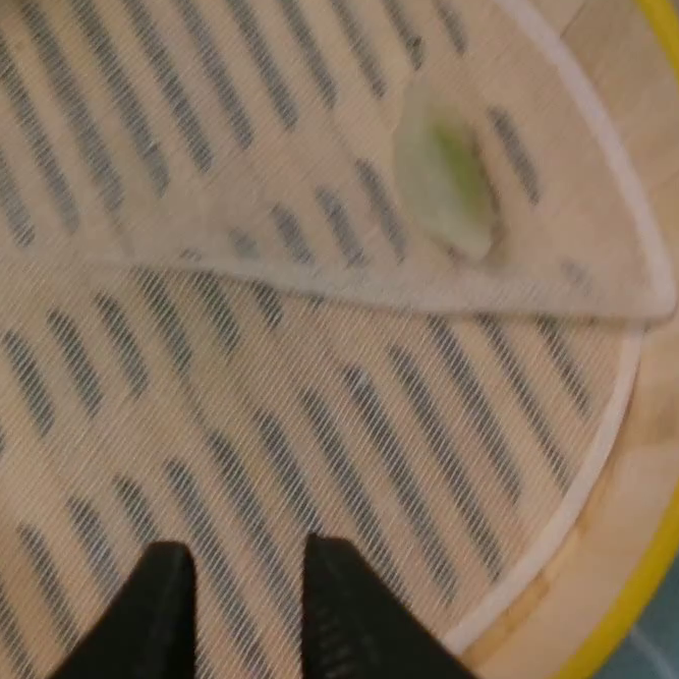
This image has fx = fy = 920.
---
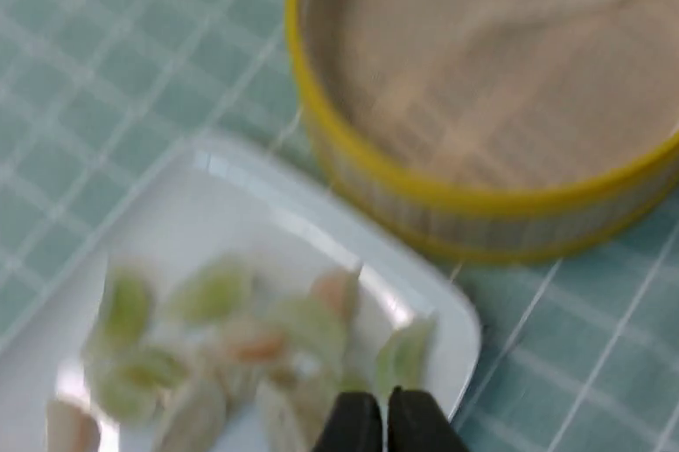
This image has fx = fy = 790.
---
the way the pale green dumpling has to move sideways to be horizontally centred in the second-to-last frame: left.
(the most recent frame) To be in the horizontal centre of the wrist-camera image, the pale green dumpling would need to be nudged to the right.
